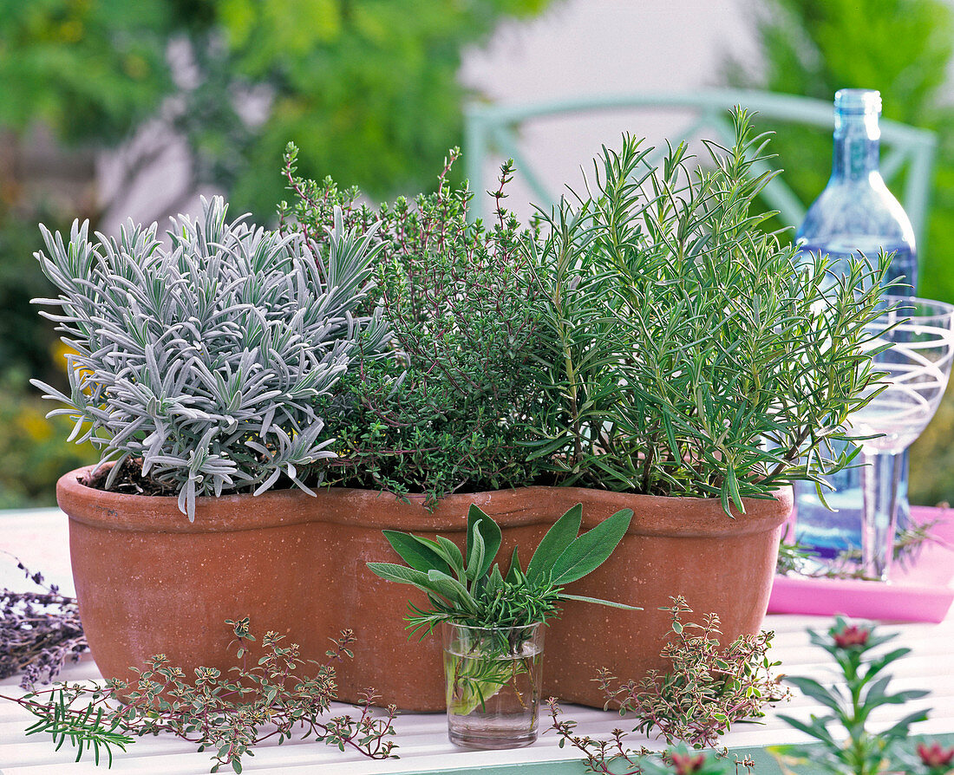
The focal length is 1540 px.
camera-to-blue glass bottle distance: 115.1 cm
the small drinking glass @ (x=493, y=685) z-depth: 88.7 cm
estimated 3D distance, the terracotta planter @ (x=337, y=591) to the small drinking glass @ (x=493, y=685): 12.8 cm
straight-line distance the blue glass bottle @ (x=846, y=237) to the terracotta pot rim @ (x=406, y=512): 43.4 cm
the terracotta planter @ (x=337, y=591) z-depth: 95.9 cm
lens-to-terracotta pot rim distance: 92.5 cm
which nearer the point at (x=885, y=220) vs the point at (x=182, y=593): The point at (x=182, y=593)
